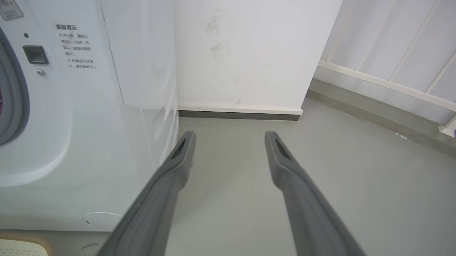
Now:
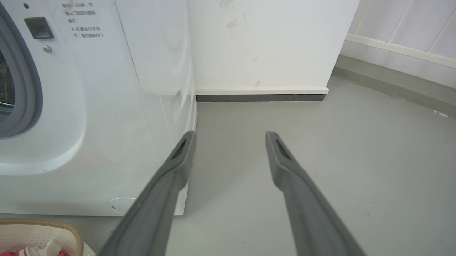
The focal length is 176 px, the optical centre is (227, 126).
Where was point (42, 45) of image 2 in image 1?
[36, 69]
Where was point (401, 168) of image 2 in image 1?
[365, 185]
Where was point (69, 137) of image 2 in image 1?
[50, 150]
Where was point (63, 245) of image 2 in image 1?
out of view
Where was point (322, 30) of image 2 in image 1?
[296, 59]
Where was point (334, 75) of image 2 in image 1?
[308, 97]
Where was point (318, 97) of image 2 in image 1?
[293, 118]
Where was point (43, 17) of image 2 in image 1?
[41, 46]
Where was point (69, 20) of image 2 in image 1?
[66, 53]
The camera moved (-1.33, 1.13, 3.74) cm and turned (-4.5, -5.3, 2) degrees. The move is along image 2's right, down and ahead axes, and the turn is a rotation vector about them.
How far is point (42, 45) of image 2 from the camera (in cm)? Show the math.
In image 1: (36, 69)
Lens distortion: too large to triangulate
Depth by eye ≈ 19.6 cm
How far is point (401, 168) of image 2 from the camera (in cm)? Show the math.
In image 1: (365, 185)
Lens distortion: too large to triangulate
Depth by eye ≈ 63.3 cm
